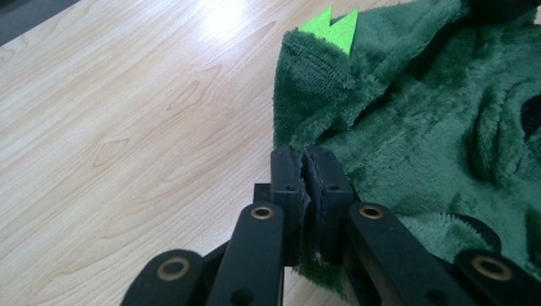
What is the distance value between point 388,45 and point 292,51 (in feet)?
0.179

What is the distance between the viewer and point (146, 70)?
0.812 ft

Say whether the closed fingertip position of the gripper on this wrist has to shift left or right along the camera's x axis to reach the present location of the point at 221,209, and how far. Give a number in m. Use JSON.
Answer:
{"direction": "left", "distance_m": 0.043}

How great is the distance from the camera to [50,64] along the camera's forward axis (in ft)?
0.846

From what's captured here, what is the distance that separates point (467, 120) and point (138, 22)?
0.966ft

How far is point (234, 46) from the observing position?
0.254 m

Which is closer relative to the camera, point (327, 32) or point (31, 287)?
point (327, 32)

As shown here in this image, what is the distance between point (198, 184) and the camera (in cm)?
19.7

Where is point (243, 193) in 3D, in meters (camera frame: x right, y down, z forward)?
(-0.019, 0.028, 0.192)

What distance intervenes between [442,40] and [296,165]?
11.3 cm

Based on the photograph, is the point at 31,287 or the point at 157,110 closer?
the point at 31,287

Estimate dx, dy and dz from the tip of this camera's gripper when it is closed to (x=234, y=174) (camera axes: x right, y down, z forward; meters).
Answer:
(-0.036, 0.007, 0.085)

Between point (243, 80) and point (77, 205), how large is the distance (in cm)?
15.6

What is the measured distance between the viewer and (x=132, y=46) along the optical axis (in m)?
0.262

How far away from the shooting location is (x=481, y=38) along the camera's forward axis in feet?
0.455

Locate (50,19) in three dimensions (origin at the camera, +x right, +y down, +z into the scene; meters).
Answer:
(-0.229, -0.139, 0.286)

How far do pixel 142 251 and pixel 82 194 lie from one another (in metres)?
0.066

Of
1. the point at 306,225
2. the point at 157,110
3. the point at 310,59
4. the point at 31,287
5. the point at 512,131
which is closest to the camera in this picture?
the point at 306,225

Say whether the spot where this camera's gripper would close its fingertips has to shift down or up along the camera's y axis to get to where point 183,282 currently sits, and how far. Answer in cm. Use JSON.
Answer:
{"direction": "down", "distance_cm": 1.8}

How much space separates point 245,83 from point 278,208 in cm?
17.8

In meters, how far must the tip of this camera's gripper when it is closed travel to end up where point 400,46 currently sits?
0.080

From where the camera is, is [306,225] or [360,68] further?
[360,68]

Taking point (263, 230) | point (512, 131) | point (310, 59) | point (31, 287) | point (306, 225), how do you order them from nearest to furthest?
point (263, 230) → point (306, 225) → point (310, 59) → point (512, 131) → point (31, 287)

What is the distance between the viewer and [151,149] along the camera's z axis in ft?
0.693

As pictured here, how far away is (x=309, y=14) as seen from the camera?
0.877ft

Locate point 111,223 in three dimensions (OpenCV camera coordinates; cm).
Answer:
(-10.8, 4.8, 18.7)

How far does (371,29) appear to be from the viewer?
0.137 m
